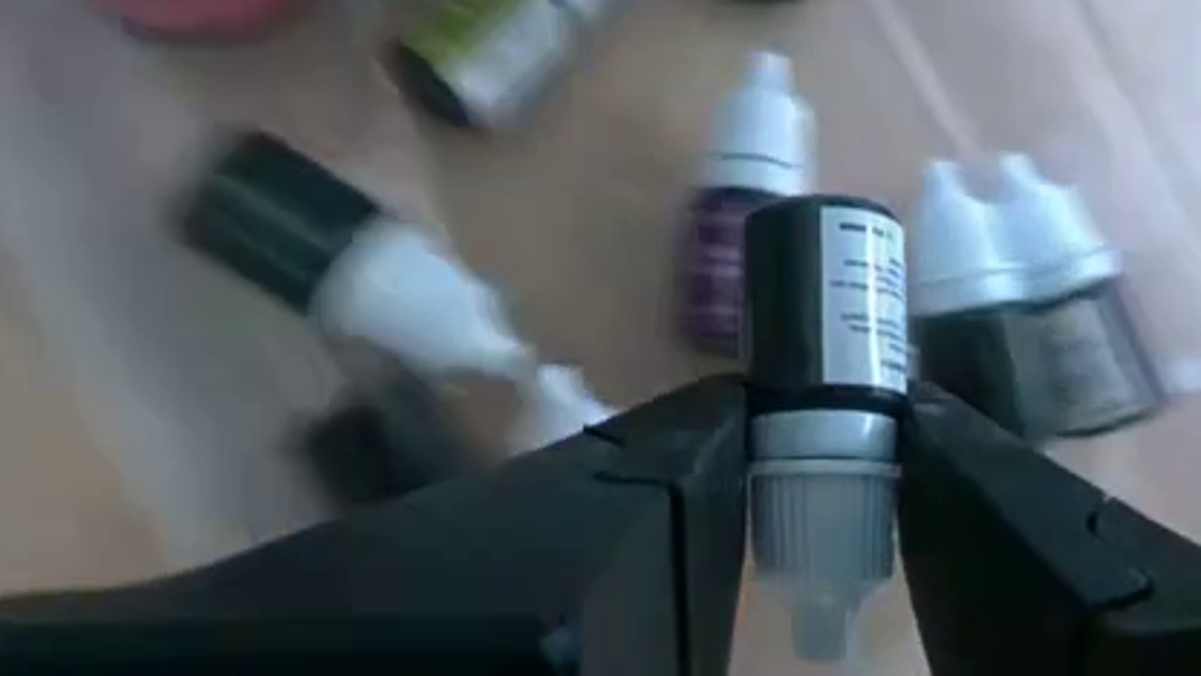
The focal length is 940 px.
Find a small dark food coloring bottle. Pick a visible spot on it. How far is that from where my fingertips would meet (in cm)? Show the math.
Where the fingertips would meet: at (829, 416), depth: about 10.9 cm
Small dark food coloring bottle: at (1026, 339), depth: about 15.4 cm
Forward = object depth - fingertip depth = 15.4 - 10.9 = 4.5 cm
Right of the fingertips: about 3.7 cm
Down from the fingertips: about -0.5 cm
Distance = sqrt(forward^2 + right^2 + down^2) = sqrt(4.5^2 + 3.7^2 + (-0.5)^2) = 5.8 cm
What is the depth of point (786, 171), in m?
0.149
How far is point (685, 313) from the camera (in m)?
0.147
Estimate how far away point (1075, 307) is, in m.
0.157
